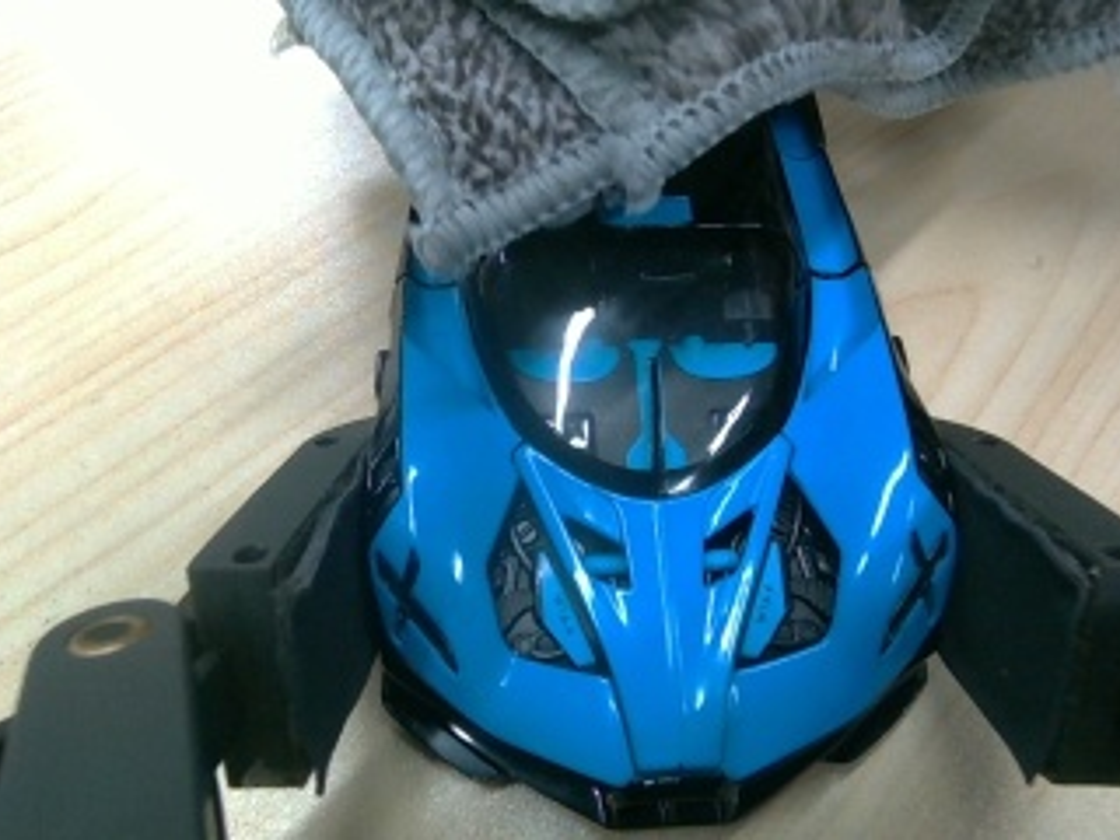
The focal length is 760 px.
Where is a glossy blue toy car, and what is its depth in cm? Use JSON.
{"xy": [663, 530], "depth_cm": 7.6}
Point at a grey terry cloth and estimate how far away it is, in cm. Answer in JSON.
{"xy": [540, 103], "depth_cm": 7.7}
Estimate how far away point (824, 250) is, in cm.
9.2
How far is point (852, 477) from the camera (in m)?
0.078
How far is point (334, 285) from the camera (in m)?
0.133
